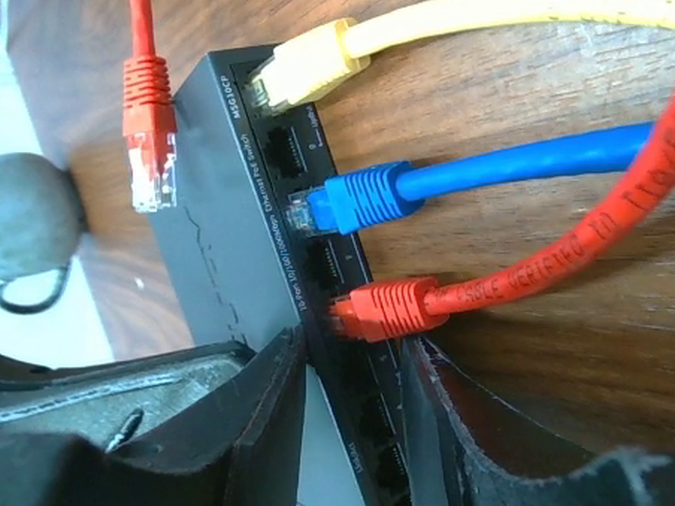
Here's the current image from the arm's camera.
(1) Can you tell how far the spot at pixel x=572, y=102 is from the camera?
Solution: I'd estimate 9.6 cm.
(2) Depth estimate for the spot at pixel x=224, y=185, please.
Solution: Around 15.7 cm.
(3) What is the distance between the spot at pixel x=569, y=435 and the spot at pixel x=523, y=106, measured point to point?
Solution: That's roughly 6.7 cm.
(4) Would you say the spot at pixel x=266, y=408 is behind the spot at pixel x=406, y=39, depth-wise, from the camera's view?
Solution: No
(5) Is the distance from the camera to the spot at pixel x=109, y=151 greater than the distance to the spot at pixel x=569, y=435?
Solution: Yes
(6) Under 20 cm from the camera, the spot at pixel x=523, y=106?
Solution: Yes
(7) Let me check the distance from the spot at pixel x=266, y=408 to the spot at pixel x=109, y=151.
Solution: That's roughly 30.0 cm.
